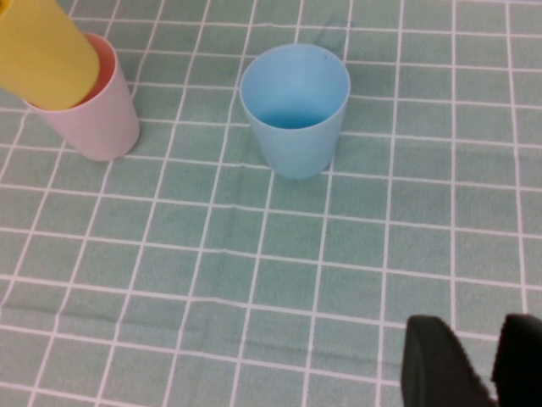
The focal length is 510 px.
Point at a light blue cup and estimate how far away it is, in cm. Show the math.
Position in the image: (296, 85)
Opposite edges: (274, 171), (305, 44)
Span in the image = sqrt((305 - 274)^2 + (171 - 44)^2) = 131 px
Actual span ≈ 10.1 cm
Distance = focal length * actual span / span in the image = 510 * 10.1 / 131 = 39.3 cm
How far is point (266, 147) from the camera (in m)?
0.388
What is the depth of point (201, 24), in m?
0.513
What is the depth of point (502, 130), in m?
0.434
